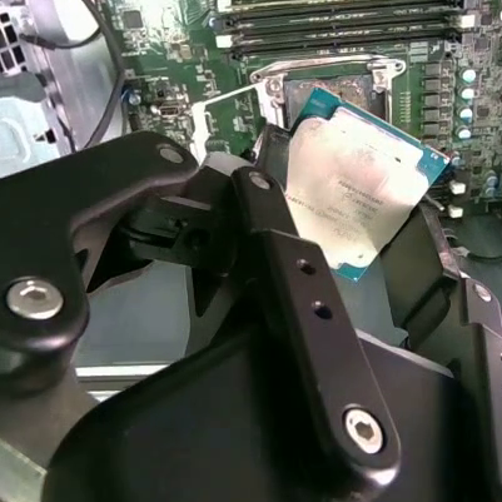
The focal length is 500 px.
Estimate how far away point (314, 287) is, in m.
0.087
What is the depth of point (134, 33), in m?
0.321
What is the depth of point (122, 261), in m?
0.102
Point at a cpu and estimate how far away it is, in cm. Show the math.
Pixel: (351, 189)
Endpoints: (288, 156), (405, 221)
Apparent size = sqrt((405 - 288)**2 + (221 - 156)**2) = 134 px
True size ~ 4.2 cm
Distance = focal length * true size / apparent size = 500 * 4.2 / 134 = 15.7 cm
